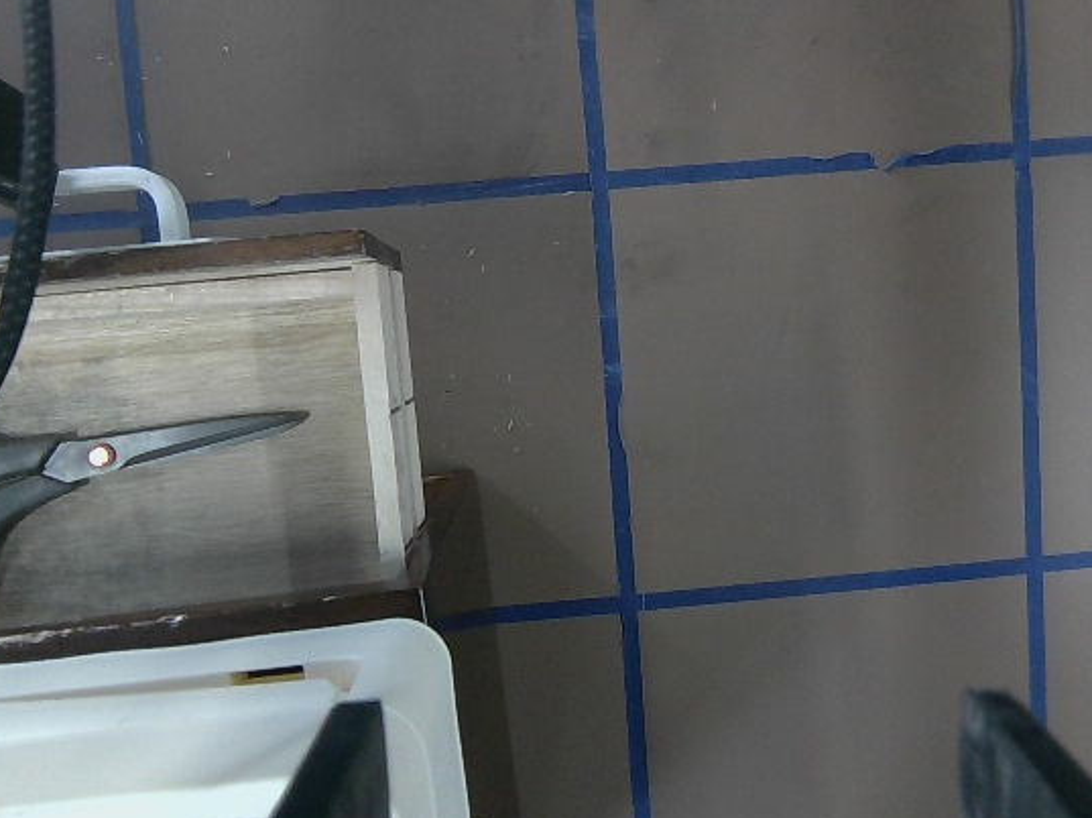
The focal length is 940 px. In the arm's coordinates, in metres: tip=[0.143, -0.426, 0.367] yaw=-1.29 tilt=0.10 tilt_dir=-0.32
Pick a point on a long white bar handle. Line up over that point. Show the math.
Long white bar handle: pixel (78, 180)
Going straight down, the gripper lands at: (587, 464)
Offset right in the image ≈ -0.203 m
Offset up in the image ≈ 0.133 m
Image right, in the arm's axes = (cos(yaw), sin(yaw)) = (cos(-1.29), sin(-1.29)) = (0.277, -0.961)
Image up, in the arm's axes = (-sin(yaw), cos(yaw)) = (0.961, 0.277)
Move = offset right · image right + offset up · image up = -0.203 · (0.277, -0.961) + 0.133 · (0.961, 0.277) = (0.072, 0.232) m
Goal = tip + move = (0.143, -0.426) + (0.072, 0.232) = (0.215, -0.194) m
Distance to move = √(0.072² + 0.232²) = 0.243 m
Lined up already (within 0.02 m)? 0.243 ≥ 0.02, so no
